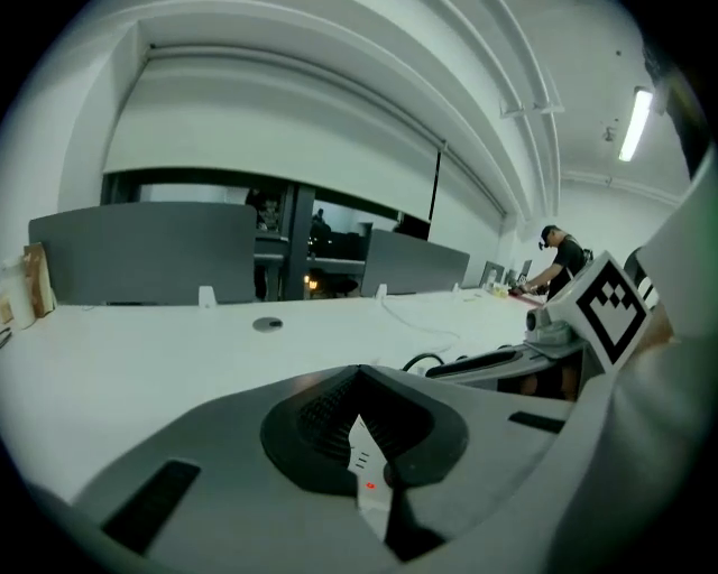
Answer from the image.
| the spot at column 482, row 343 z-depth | 0.406 metres |
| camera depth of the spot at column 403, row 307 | 0.585 metres |
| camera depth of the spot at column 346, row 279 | 0.945 metres |
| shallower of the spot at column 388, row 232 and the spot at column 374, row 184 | the spot at column 388, row 232 |
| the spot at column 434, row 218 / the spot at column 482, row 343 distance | 0.973 metres |
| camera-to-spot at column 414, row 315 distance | 0.533 metres |
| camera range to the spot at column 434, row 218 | 1.106 metres |
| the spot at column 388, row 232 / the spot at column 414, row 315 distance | 0.293 metres |
